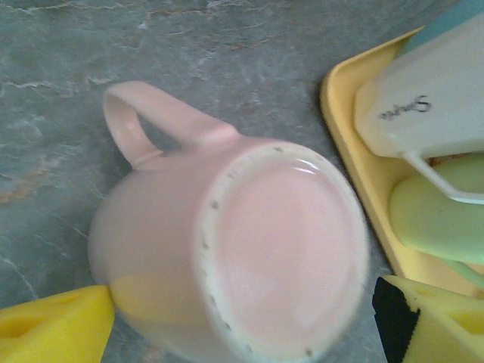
the mug at <229, 246> offset from fingertips - Left by 3 millimetres, then up by 31 millimetres, then back by 17 millimetres
